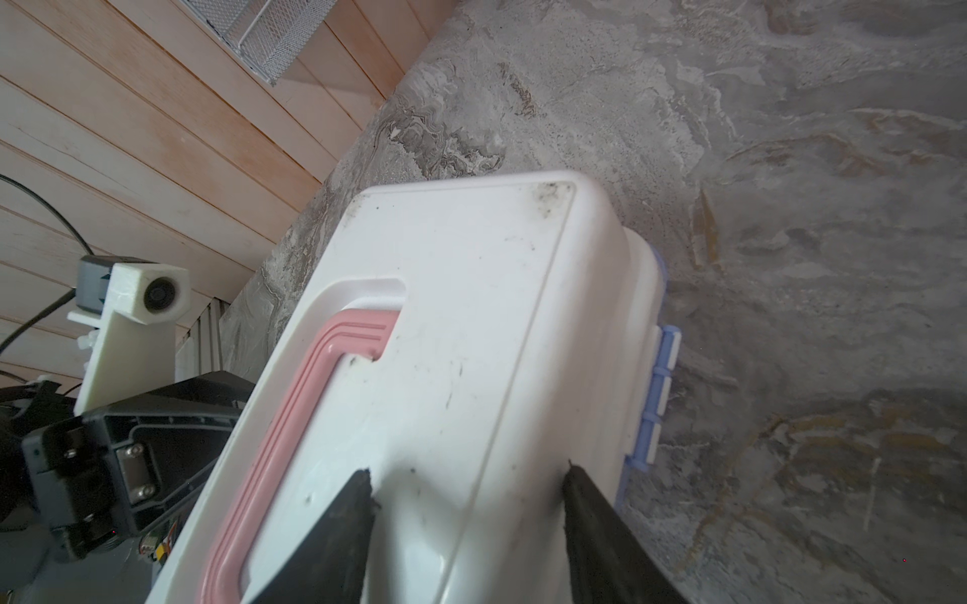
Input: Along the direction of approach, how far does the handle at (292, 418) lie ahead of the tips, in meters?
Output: Approximately 0.037m
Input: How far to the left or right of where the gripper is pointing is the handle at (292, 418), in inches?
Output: 2.5in left
